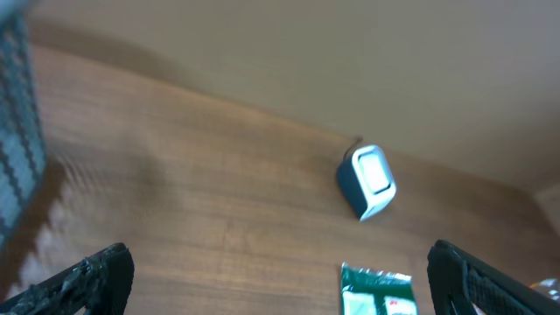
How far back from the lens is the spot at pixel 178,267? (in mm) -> About 398 millimeters.
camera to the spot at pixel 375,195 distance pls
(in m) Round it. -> About 0.54 meters.
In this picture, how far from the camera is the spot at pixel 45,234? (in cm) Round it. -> The spot at pixel 45,234 sits about 36 centimeters away.
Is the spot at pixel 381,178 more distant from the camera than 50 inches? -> no
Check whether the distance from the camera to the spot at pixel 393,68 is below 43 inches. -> yes
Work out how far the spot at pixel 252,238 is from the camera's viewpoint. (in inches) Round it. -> 18 inches from the camera.
